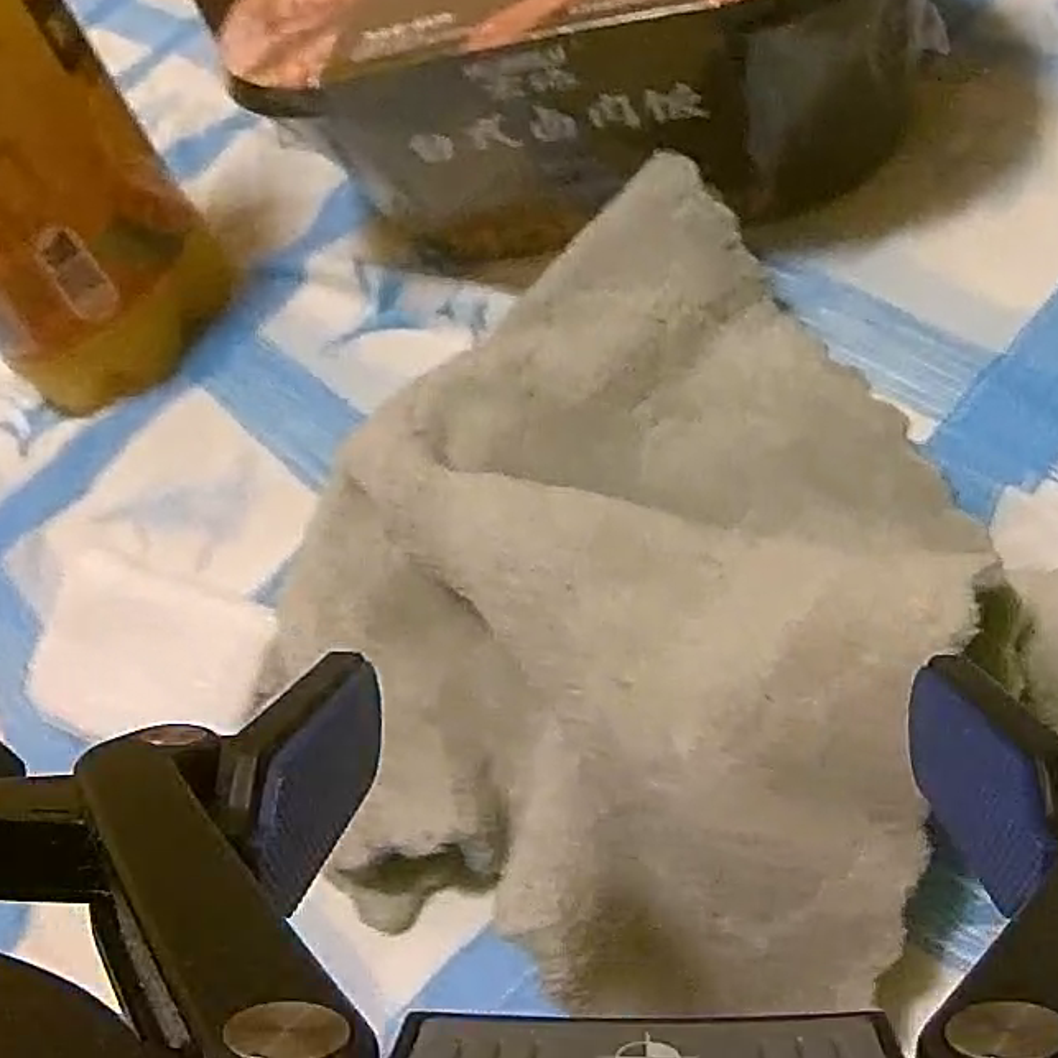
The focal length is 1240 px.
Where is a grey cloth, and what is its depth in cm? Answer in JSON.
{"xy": [644, 570], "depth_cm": 23.5}
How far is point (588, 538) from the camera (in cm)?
24.3
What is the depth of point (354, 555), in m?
0.275
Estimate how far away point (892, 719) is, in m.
0.183
